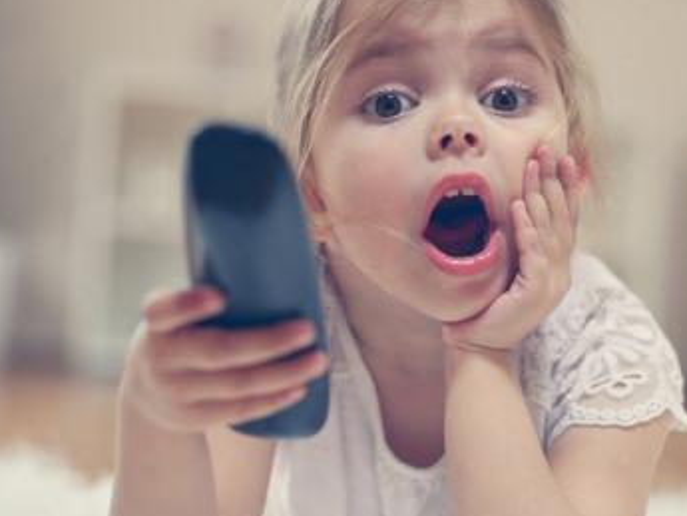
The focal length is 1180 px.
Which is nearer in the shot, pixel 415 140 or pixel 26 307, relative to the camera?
pixel 415 140

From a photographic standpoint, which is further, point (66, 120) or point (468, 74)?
point (66, 120)

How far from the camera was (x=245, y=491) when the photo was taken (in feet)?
2.46

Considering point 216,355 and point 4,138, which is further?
point 4,138

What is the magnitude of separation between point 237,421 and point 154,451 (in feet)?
0.25

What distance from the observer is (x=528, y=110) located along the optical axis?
71 cm

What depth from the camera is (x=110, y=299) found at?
95.0 inches

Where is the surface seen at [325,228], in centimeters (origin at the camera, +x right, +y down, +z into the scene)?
(-1, -2, 75)

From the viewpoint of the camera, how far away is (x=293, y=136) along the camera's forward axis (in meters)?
0.75

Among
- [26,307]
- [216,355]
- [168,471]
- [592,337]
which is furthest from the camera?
[26,307]

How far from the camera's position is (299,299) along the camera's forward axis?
0.54 m

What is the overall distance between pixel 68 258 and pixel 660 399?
2.10 meters

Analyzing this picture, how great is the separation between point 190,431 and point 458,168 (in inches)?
8.2

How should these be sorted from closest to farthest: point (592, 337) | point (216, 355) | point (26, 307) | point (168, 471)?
point (216, 355) < point (168, 471) < point (592, 337) < point (26, 307)

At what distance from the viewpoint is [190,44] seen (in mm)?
2658

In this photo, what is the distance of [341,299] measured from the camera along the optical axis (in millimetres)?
813

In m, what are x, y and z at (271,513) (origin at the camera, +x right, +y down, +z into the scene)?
(-0.05, 0.19, 0.88)

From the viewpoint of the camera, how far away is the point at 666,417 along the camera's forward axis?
0.73m

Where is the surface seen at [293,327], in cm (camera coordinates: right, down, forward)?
(-2, 3, 53)

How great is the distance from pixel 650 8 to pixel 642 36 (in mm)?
69

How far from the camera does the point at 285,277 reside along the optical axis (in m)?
0.53

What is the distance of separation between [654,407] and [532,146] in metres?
0.18

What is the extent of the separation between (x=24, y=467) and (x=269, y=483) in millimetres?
321
